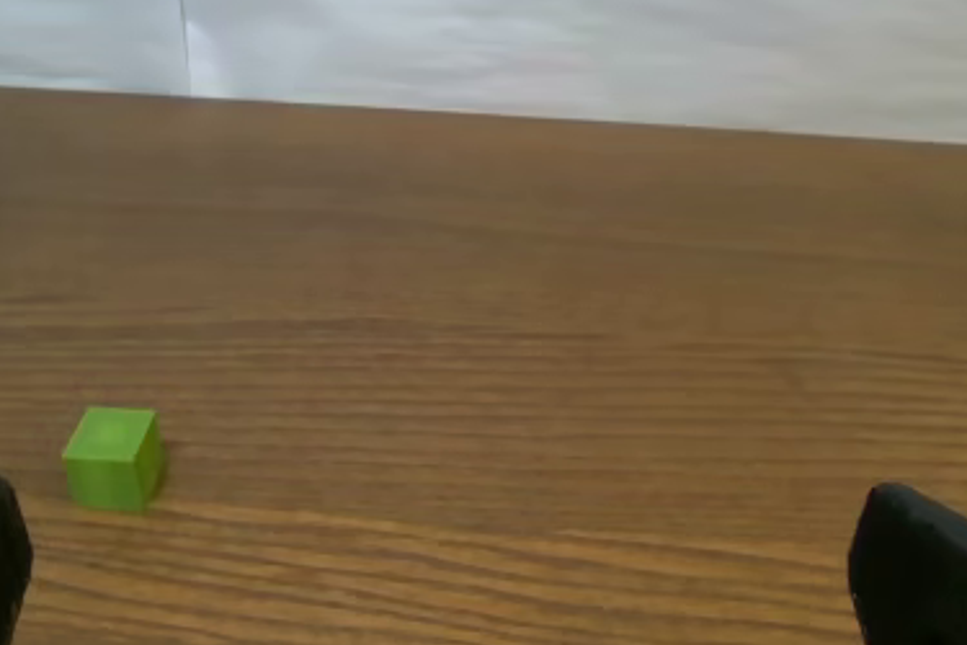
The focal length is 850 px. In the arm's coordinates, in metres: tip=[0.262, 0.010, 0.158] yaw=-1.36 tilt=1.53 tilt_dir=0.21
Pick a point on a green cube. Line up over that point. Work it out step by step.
Green cube: at (114, 450)
Going straight down, the gripper lands: below the picture
Error right in the picture ≈ -0.115 m
Error up in the picture ≈ 0.156 m
Picture right, in the arm's axes = (cos(yaw), sin(yaw)) = (cos(-1.36), sin(-1.36)) = (0.209, -0.978)
Picture up, in the arm's axes = (-sin(yaw), cos(yaw)) = (0.978, 0.209)
Move = error right × picture right + error up × picture up = -0.115 × (0.209, -0.978) + 0.156 × (0.978, 0.209) = (0.129, 0.145) m
New position = tip + move = (0.262, 0.010) + (0.129, 0.145) = (0.391, 0.155) m
Distance to move = √(0.129² + 0.145²) = 0.194 m
Lined up before moving (within 0.02 m)? 0.194 ≥ 0.02, so no
